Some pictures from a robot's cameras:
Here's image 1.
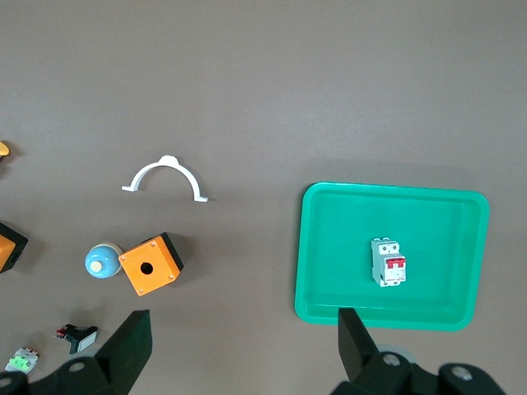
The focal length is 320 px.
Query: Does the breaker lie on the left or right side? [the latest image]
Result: right
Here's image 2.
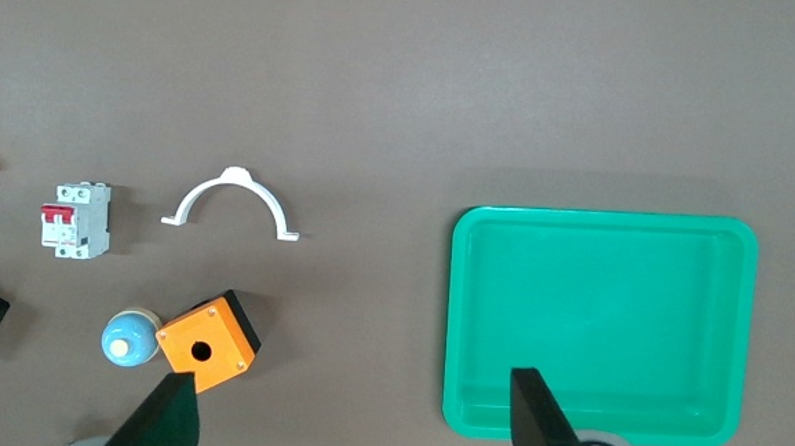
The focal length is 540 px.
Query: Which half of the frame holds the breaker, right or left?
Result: left
